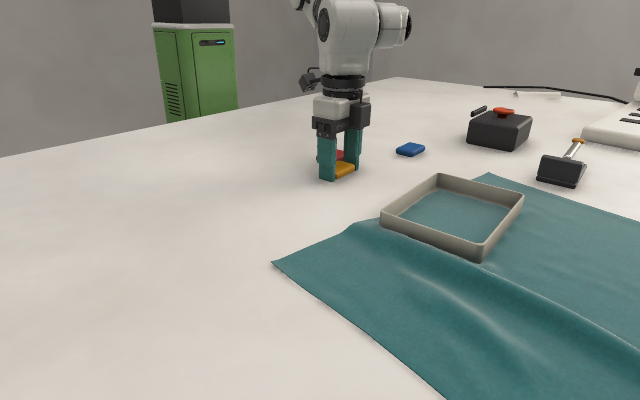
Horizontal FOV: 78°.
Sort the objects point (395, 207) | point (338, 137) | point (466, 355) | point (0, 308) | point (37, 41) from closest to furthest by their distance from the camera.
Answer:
1. point (466, 355)
2. point (0, 308)
3. point (395, 207)
4. point (338, 137)
5. point (37, 41)

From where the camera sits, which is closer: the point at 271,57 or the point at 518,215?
the point at 518,215

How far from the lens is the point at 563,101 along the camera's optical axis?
4.331 ft

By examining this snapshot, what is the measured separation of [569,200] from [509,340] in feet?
1.197

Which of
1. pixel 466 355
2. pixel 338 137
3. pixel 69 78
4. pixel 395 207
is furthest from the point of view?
pixel 69 78

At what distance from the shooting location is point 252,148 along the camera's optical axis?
801 mm

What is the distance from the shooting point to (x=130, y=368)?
0.994 ft

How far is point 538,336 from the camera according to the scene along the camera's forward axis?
34.0 centimetres

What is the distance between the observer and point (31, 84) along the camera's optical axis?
2058mm

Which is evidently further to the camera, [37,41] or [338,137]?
[37,41]

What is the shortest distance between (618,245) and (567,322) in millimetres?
210

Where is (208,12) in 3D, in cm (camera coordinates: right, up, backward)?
(-31.6, 53.1, -111.4)

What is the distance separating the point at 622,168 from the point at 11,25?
2.525 metres

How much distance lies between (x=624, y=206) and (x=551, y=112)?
26.69 inches

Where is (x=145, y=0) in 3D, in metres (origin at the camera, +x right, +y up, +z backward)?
(-1.058, 1.209, -2.384)

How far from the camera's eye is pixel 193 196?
587 mm

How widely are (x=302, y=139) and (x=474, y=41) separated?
235.0 cm

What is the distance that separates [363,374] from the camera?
302 millimetres

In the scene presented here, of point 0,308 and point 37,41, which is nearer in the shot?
point 0,308

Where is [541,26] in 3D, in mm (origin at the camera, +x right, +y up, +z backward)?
(1373, 1076, -2439)

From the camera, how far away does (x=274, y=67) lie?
3.353 metres

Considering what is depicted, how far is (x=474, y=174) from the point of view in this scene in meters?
0.691

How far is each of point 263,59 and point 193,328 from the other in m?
3.177
